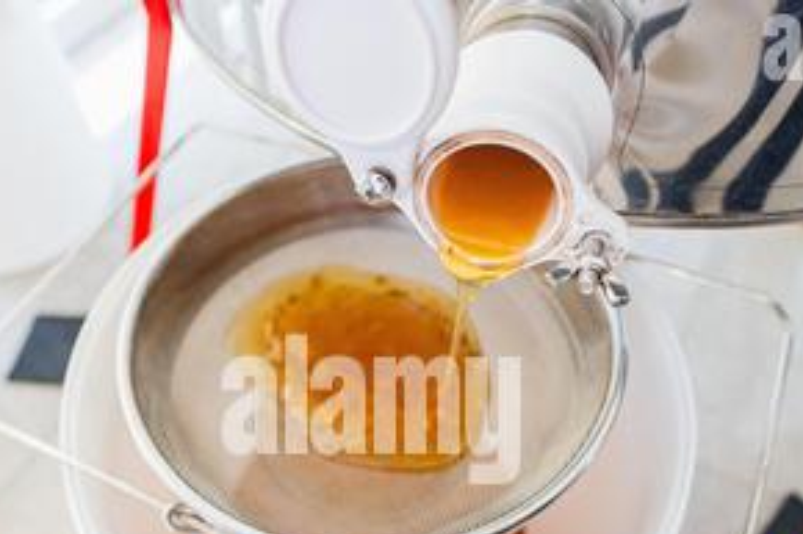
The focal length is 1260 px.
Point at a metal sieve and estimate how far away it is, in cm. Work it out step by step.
Position in the image: (314, 482)
Edges: (120, 338), (596, 444)
Span in the image = √((596 − 120)² + (444 − 338)²) = 488 px
Real span ≈ 23.0 cm
Distance = focal length × real span ÷ span in the image = 1260 × 23.0 ÷ 488 = 59.4 cm
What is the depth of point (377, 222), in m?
0.63
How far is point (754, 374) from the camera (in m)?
0.81
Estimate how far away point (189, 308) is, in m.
0.60
